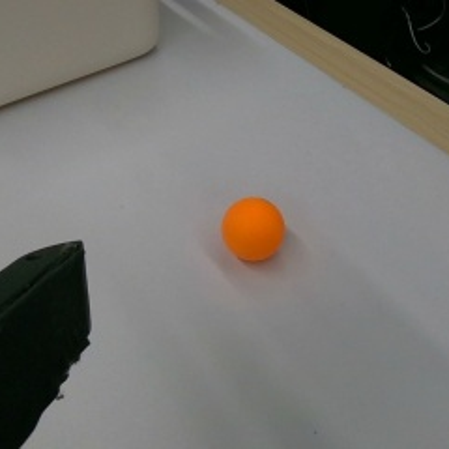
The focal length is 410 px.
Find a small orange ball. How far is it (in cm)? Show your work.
Location: (251, 229)
Opposite edges: (252, 197), (252, 260)
Apparent span = 260 - 197 = 63 px
Real span ≈ 3.9 cm
Distance from the camera = focal length × real span / apparent span = 410 × 3.9 / 63 = 25.4 cm
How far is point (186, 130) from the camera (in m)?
0.340
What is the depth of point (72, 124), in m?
0.335
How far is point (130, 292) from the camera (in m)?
0.247
